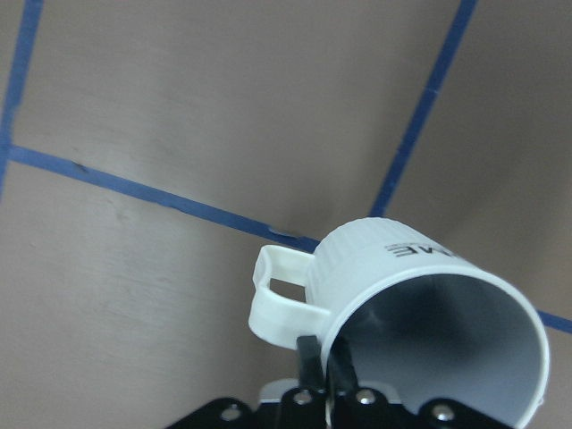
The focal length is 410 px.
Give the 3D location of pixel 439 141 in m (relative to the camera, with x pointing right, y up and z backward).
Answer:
(0.097, 0.047, -0.268)

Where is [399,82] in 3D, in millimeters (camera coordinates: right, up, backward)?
(69, 82, -259)

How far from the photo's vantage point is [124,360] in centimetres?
28.9

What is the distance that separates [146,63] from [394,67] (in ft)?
0.498

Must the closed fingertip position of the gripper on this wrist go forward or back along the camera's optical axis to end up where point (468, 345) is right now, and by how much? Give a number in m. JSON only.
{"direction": "forward", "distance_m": 0.027}

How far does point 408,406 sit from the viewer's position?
0.182 m

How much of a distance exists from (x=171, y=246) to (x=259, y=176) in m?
0.075

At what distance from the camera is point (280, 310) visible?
0.515 feet

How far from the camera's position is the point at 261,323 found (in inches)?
6.38

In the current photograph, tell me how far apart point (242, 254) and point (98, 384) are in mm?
141

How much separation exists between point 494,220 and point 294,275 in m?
0.159

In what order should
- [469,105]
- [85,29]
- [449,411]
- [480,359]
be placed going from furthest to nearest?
[469,105] > [85,29] > [480,359] > [449,411]

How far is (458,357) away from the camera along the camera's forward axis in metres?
0.189

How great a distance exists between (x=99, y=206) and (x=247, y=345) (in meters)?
0.136

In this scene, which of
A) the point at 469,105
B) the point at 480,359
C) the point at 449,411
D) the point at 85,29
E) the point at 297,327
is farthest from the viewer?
the point at 469,105

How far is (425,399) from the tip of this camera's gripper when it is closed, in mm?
58

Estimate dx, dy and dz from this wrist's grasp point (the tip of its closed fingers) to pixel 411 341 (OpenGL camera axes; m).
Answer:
(0.051, -0.008, -0.052)

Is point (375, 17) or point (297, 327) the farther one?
point (375, 17)

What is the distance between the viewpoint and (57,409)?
0.294 meters

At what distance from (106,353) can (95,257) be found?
70 millimetres

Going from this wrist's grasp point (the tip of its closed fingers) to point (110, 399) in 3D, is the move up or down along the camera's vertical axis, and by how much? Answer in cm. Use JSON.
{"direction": "down", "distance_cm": 7.5}

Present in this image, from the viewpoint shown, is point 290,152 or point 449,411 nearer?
point 449,411

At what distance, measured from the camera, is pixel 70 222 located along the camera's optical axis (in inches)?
10.50

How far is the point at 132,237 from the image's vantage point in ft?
0.888

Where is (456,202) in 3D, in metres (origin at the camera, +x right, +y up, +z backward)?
(0.112, 0.008, -0.277)

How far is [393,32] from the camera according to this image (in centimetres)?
25.2
